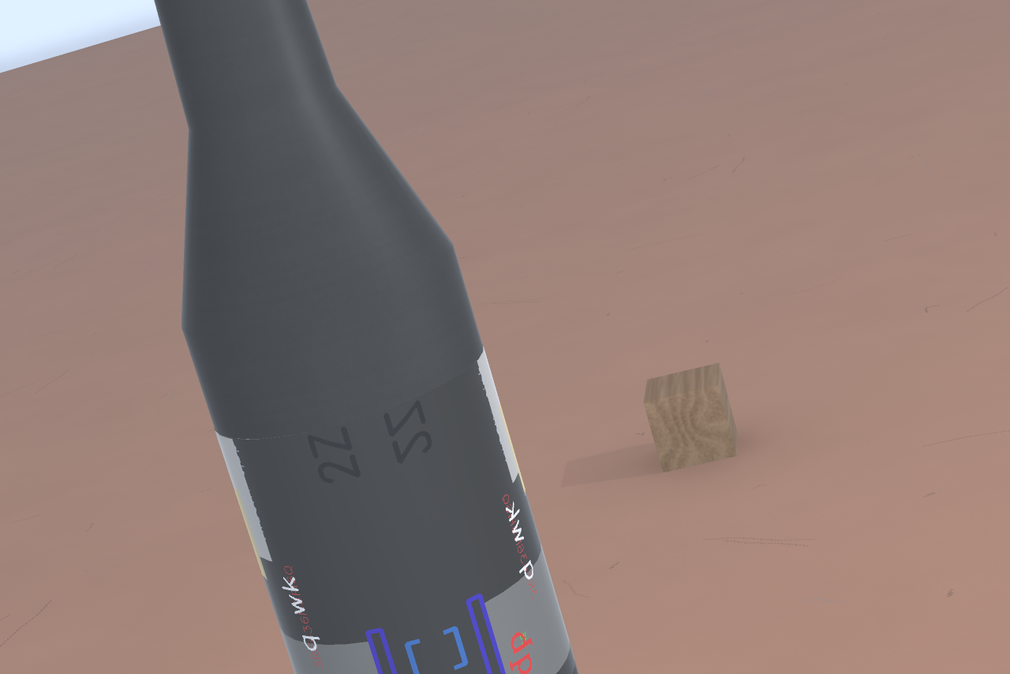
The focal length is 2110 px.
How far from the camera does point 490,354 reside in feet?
2.97

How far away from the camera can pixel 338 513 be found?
42.9 centimetres

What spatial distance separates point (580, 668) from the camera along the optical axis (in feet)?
1.85

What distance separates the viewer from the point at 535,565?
45.3cm

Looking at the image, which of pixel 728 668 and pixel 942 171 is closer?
pixel 728 668

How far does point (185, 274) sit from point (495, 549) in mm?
86

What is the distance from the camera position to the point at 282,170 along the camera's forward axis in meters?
0.42

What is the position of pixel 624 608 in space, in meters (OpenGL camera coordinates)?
(0.034, -0.077, -0.596)

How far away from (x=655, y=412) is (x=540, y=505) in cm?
4.9

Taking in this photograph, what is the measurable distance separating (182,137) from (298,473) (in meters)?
1.59

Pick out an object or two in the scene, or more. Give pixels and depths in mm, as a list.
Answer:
- cube [690,417]: 692 mm

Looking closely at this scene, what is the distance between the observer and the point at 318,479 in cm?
42.8

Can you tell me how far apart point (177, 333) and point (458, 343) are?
0.71m

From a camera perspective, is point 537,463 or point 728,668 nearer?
point 728,668

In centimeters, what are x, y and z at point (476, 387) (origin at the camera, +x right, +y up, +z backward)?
(-0.6, -1.0, -44.0)

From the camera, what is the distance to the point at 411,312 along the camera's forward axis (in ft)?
1.40

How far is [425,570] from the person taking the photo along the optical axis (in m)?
0.43
